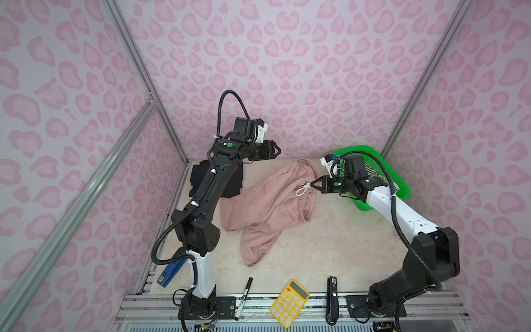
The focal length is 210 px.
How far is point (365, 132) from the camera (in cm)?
113.4
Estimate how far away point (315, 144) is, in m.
1.193
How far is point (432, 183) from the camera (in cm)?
89.8
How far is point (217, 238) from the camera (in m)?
0.567
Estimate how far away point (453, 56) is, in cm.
77.8
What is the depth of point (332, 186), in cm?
74.4
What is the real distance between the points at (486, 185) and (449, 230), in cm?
38.9
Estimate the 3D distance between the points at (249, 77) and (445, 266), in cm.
91.9
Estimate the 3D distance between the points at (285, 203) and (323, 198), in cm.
25.8
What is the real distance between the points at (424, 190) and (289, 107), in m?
0.734
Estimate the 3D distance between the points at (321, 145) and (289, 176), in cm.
41.7
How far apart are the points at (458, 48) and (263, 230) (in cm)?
101.9
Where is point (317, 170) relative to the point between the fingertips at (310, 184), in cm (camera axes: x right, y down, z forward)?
2.8, -5.5, 0.3
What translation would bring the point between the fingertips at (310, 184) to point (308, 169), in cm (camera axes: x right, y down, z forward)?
-0.1, -6.3, 3.9
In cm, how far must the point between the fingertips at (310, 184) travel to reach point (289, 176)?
10.6
